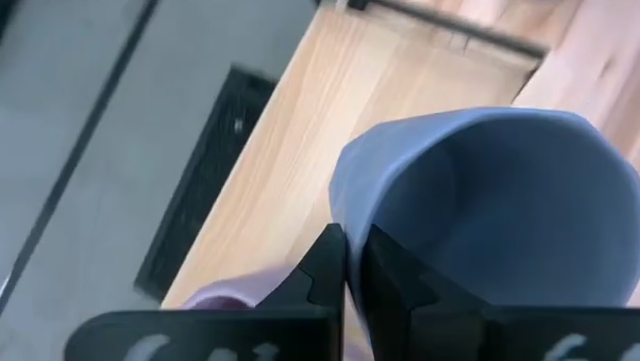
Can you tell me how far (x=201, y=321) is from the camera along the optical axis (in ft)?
0.115

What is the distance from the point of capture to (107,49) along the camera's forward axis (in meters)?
1.788

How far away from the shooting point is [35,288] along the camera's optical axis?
5.548ft

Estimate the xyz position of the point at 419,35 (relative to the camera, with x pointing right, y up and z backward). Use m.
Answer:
(0.088, 0.129, -0.306)

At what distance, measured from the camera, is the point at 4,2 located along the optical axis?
200.6 cm

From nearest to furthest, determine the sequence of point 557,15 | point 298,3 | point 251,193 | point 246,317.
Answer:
point 246,317 → point 251,193 → point 557,15 → point 298,3

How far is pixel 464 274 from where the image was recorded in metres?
0.149

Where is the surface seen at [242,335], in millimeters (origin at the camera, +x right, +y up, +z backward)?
(-8, -16, -36)

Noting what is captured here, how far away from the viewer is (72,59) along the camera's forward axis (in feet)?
6.069

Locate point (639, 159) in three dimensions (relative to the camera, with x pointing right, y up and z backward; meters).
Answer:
(0.349, 0.023, -0.374)

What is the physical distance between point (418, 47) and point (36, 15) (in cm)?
255.7

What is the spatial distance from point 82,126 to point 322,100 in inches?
75.07

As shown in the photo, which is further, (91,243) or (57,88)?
(57,88)

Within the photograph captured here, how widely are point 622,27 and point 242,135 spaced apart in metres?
0.676

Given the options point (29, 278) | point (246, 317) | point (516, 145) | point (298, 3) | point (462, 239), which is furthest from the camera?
point (29, 278)

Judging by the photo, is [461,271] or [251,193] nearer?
[461,271]

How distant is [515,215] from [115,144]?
1894 millimetres

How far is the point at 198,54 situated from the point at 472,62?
158.2 centimetres

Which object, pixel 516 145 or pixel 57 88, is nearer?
pixel 516 145

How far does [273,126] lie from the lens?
328mm

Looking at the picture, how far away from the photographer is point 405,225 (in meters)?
0.165

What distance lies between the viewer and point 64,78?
184.6 centimetres

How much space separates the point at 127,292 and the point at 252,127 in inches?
47.44
